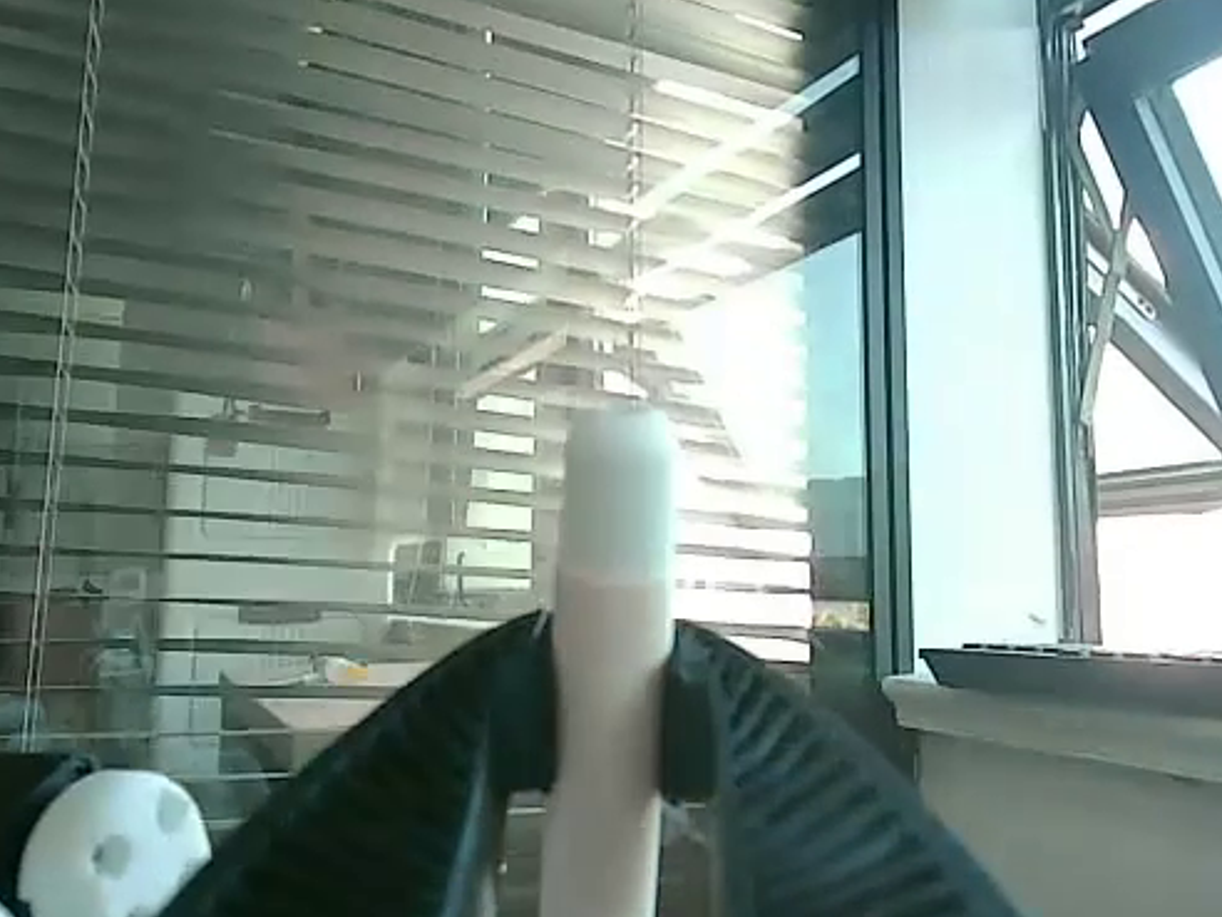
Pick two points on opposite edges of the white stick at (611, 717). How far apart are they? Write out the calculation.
Physical size ≈ 1.1 cm
Edges: (556, 715), (658, 720)
Size in the image = sqrt((658 - 556)^2 + (720 - 715)^2) = 102 px
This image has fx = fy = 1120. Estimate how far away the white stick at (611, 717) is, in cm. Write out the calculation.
Depth = focal length * physical size / size in the image = 1120 * 1.1 / 102 = 12.1 cm
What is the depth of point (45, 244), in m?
0.58
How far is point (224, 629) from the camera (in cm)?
60.3
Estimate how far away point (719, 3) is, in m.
0.77
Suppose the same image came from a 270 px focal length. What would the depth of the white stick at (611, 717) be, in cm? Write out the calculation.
Depth = focal length * physical size / size in the image = 270 * 1.1 / 102 = 2.9 cm
